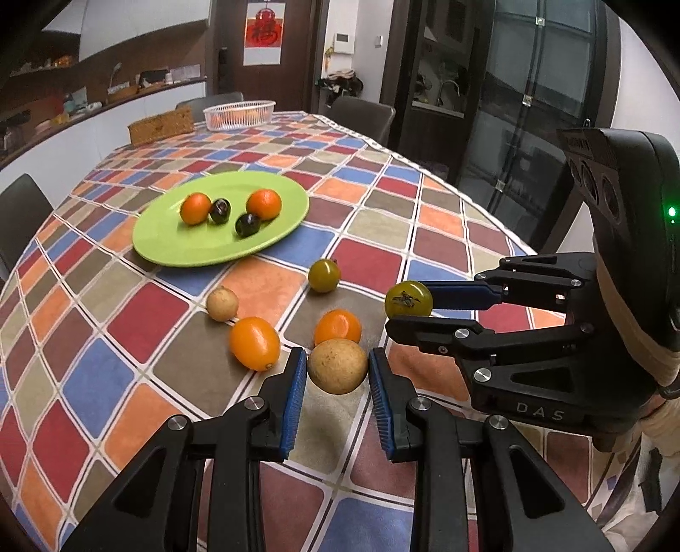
[request] Does nudging the orange tomato at (253,340) on its right side, as the camera sees it, move it closer or farther, relative to the yellow-green tomato at (409,297)?
[reply] Farther.
[request] With the camera turned upside down around its lens axis, which side of the yellow-green tomato at (409,297) would the orange tomato at (253,340) be on, left or right?
[reply] Right.
[request] In which direction, left or right, would the wicker box at (166,125) travel across the frame if it were taken away from the middle?
[reply] Left.
